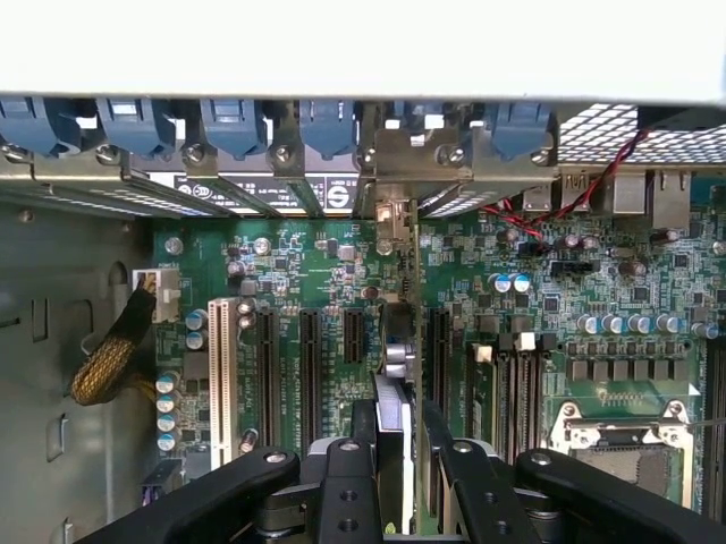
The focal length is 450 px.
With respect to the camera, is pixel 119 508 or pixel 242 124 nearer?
pixel 242 124

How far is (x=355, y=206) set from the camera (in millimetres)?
178

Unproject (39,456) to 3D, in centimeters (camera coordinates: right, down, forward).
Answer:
(-10.6, 5.9, 14.5)

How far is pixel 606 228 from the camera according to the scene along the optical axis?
22.0 centimetres

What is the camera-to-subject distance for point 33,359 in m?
0.142

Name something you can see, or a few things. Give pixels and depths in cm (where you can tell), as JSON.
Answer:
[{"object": "gpu", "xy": [394, 375]}, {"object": "motherboard", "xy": [306, 261], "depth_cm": 21.5}]

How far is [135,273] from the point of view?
0.627ft

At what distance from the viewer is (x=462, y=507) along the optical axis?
0.266 ft

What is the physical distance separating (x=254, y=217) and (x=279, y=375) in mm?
77

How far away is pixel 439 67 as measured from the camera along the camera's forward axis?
63 mm

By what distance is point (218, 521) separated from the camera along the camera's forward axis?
0.085m

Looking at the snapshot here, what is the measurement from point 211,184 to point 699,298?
0.238m

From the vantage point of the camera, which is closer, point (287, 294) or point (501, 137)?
point (501, 137)

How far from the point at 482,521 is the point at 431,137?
0.081m

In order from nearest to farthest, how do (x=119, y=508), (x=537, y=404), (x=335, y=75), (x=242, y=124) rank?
1. (x=335, y=75)
2. (x=242, y=124)
3. (x=119, y=508)
4. (x=537, y=404)

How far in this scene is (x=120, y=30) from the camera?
0.199 feet

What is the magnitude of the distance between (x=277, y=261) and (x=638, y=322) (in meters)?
0.181

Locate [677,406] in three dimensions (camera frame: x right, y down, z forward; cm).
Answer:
(16.0, 6.6, 22.4)
